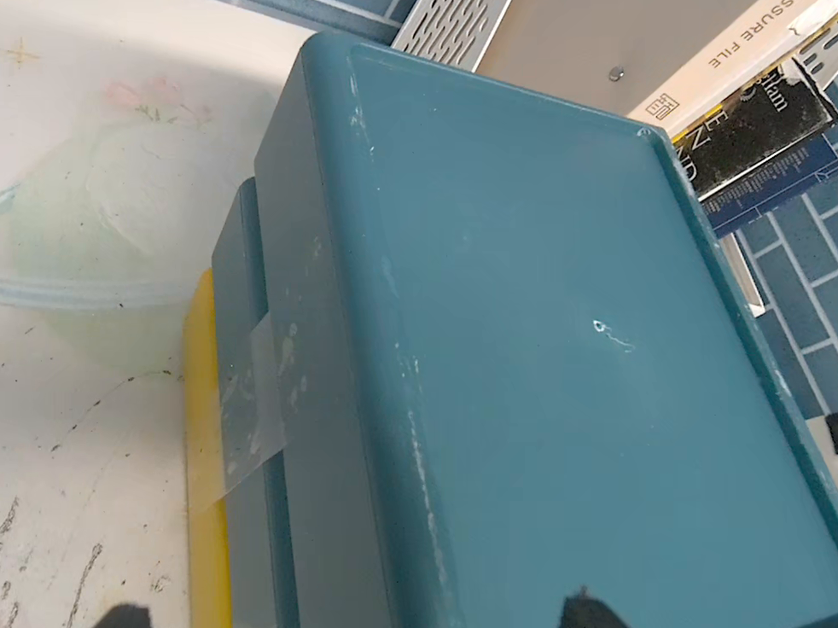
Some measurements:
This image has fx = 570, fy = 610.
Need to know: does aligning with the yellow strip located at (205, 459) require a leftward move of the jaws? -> yes
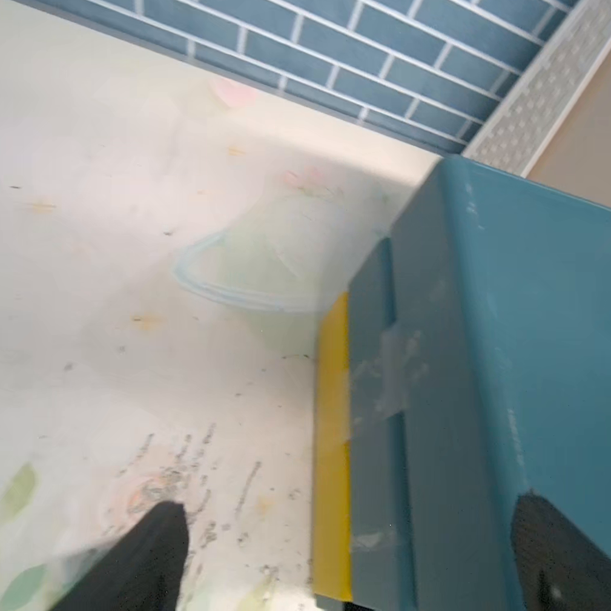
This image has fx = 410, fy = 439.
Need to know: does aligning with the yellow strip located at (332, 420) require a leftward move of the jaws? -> yes
